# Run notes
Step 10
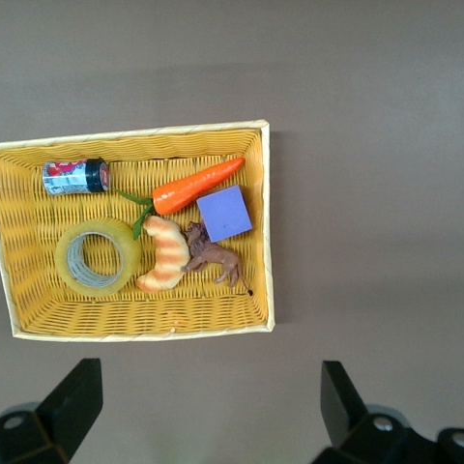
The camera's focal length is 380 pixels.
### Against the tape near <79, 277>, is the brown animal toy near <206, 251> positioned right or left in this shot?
right

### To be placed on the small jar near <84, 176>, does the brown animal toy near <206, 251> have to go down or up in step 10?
up

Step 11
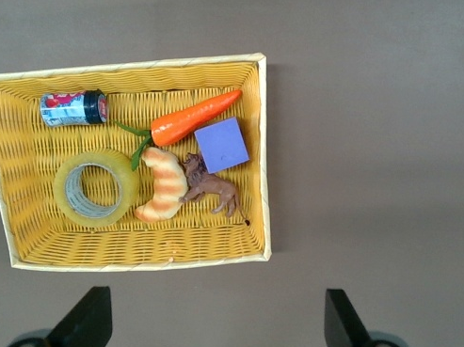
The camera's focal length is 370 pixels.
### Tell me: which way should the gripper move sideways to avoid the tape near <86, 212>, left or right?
right

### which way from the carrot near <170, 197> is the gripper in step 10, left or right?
right

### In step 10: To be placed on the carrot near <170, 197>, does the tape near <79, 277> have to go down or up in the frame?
up

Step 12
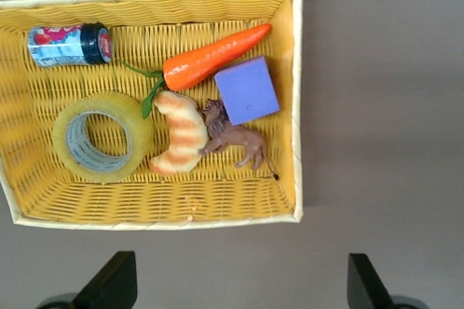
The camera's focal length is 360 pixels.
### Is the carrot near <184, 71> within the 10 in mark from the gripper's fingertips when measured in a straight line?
no

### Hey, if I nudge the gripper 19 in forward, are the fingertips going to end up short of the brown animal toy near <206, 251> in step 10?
no

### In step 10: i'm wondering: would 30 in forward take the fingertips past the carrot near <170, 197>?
yes

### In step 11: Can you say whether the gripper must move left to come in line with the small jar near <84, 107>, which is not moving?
yes

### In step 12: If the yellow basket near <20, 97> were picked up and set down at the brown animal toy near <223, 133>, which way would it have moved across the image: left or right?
right

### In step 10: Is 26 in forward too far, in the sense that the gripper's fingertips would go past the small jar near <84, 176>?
yes

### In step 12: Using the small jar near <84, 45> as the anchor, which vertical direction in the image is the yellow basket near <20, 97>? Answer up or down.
down

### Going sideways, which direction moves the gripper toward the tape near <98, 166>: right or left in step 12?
left

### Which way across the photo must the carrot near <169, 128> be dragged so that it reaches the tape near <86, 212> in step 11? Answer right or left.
left

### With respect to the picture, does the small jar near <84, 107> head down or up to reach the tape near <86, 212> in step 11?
down

